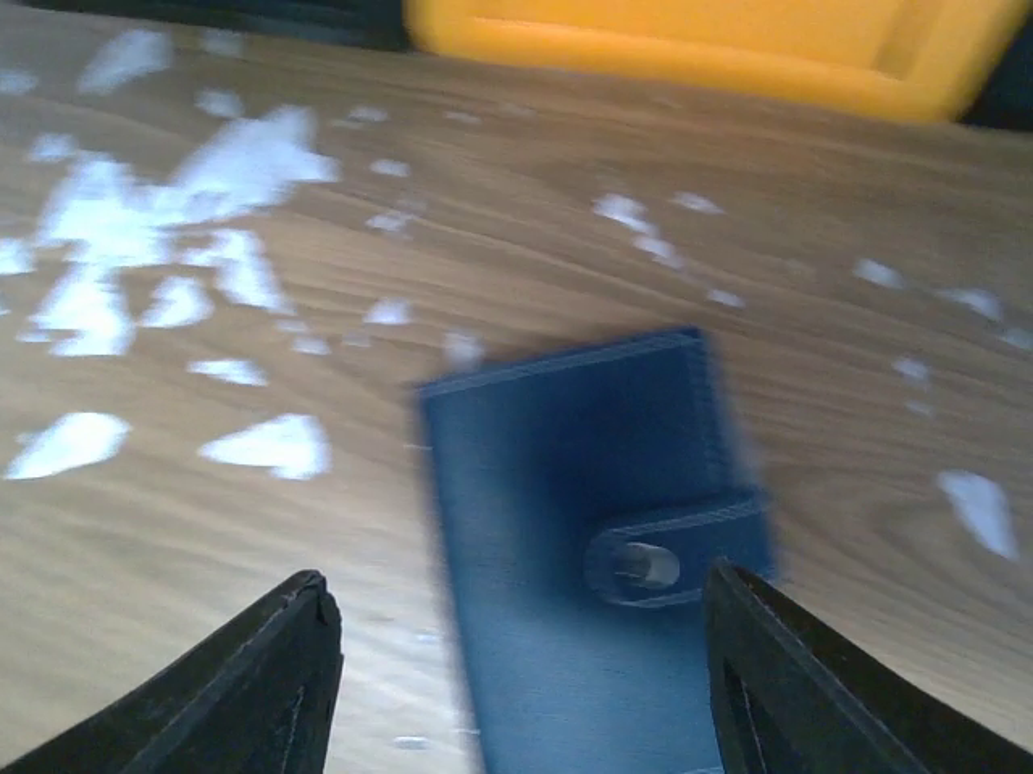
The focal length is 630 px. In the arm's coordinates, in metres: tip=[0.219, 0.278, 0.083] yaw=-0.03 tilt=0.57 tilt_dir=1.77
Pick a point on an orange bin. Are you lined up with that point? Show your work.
Orange bin: pixel (912, 60)
Spot straight below the gripper: (555, 549)
Gap right in the picture ≈ 0.076 m
Gap up in the picture ≈ 0.101 m
Picture right, in the arm's axes = (cos(yaw), sin(yaw)) = (cos(-0.03), sin(-0.03)) = (1.000, -0.030)
Picture up, in the arm's axes = (-sin(yaw), cos(yaw)) = (0.030, 1.000)
Move = gap right × picture right + gap up × picture up = 0.076 × (1.000, -0.030) + 0.101 × (0.030, 1.000) = (0.079, 0.099) m
New position = tip + move = (0.219, 0.278) + (0.079, 0.099) = (0.298, 0.377) m
Distance to move = √(0.079² + 0.099²) = 0.127 m
Lined up (within 0.02 m)? 0.127 ≥ 0.02, so no
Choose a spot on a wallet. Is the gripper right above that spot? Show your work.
Wallet: pixel (593, 482)
Spot straight below the gripper: (555, 549)
Gap right in the picture ≈ 0.009 m
Gap up in the picture ≈ 0.015 m
Picture right, in the arm's axes = (cos(yaw), sin(yaw)) = (cos(-0.03), sin(-0.03)) = (1.000, -0.030)
Picture up, in the arm's axes = (-sin(yaw), cos(yaw)) = (0.030, 1.000)
Move = gap right × picture right + gap up × picture up = 0.009 × (1.000, -0.030) + 0.015 × (0.030, 1.000) = (0.009, 0.015) m
New position = tip + move = (0.219, 0.278) + (0.009, 0.015) = (0.228, 0.293) m
Distance to move = √(0.009² + 0.015²) = 0.017 m
Lined up (within 0.02 m)? 0.017 < 0.02, so yes
